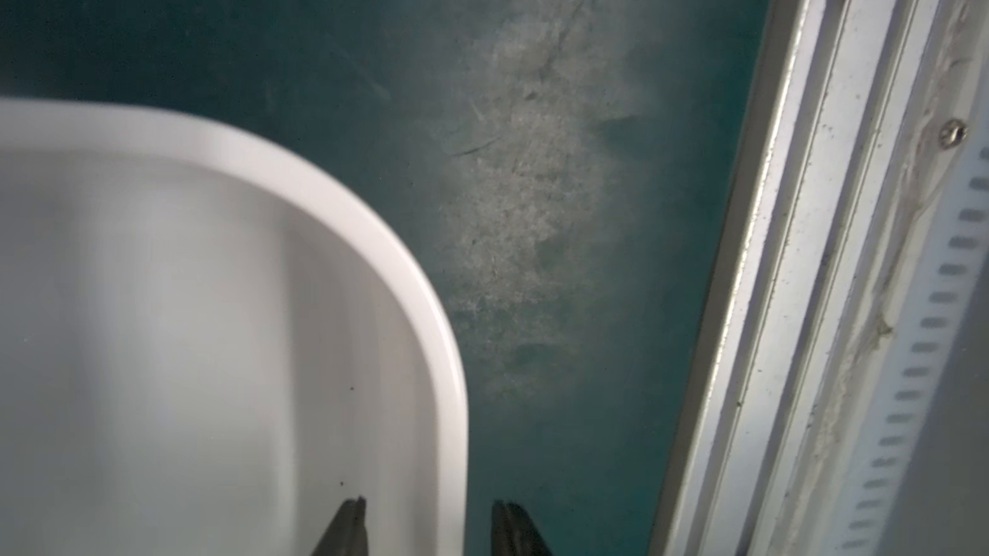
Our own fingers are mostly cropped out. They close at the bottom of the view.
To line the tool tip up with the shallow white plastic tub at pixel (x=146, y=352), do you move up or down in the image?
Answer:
Up.
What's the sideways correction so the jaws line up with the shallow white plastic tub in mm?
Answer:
Left: 79 mm.
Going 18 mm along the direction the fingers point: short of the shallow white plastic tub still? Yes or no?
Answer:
Yes.
